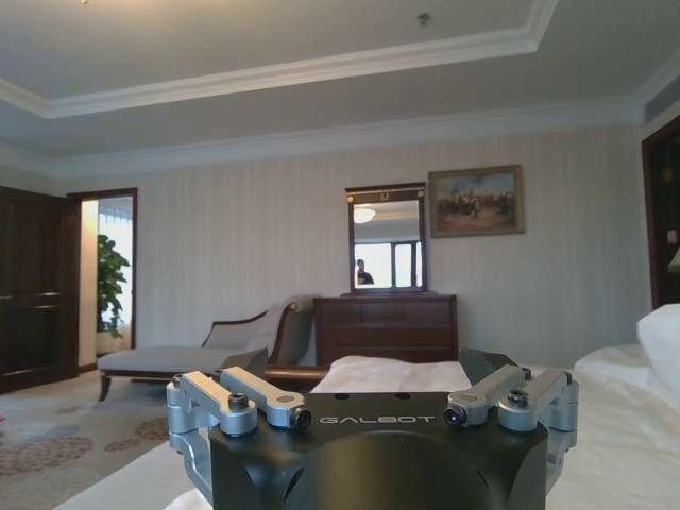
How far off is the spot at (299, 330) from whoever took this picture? Depth: 354.4 cm.
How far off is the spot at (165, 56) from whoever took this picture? Depth: 293.6 cm.
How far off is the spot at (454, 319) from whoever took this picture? Depth: 324.6 cm.
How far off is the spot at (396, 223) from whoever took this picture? Depth: 382.1 cm.
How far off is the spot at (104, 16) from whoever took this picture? Depth: 248.7 cm.
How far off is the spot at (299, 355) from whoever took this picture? Depth: 369.4 cm.
